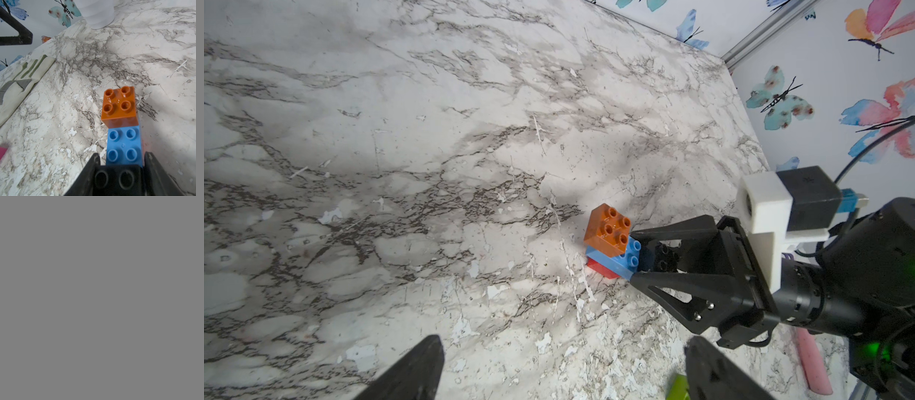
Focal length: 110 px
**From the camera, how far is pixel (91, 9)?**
12.8 inches.

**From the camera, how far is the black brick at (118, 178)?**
2.7 inches.

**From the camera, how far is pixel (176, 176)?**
3.7 inches.

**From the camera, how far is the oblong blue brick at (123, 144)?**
3.3 inches.

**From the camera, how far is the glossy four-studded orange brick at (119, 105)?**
3.5 inches.

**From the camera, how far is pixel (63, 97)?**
9.6 inches.

